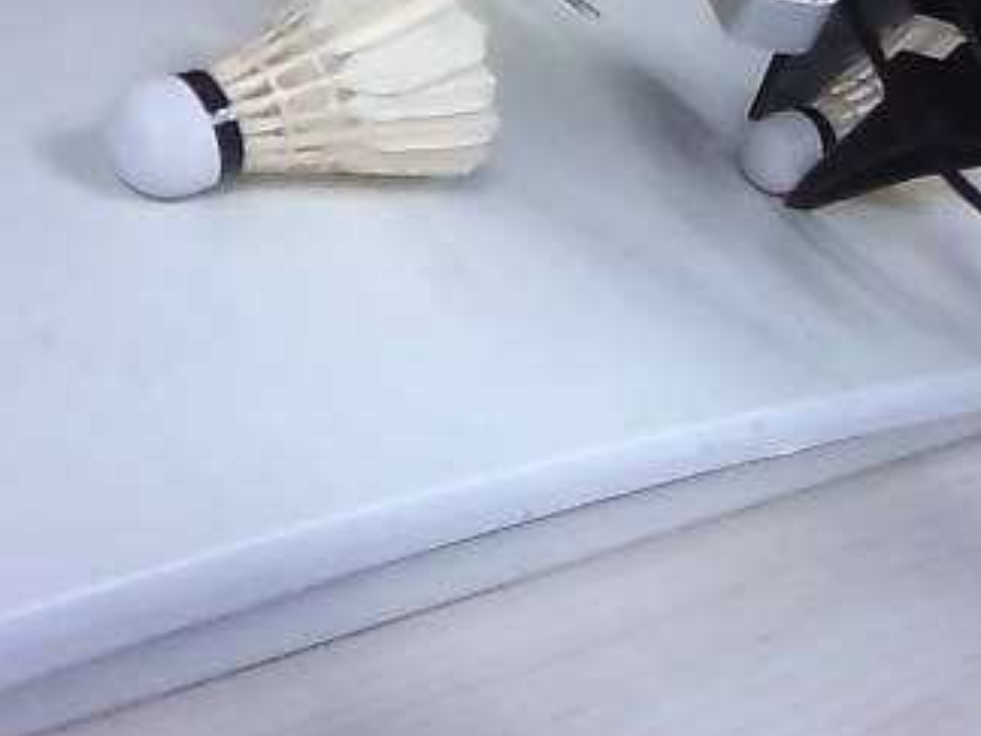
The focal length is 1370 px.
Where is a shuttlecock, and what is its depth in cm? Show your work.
Pixel: (370, 80)
Edges: (156, 78), (484, 50)
Span in pixels = √((484 - 156)² + (78 - 50)²) = 329 px
Real span ≈ 7.6 cm
Distance = focal length × real span / span in pixels = 1370 × 7.6 / 329 = 31.6 cm
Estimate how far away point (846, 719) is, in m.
0.348
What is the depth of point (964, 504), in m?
0.448
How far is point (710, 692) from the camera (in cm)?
33.9
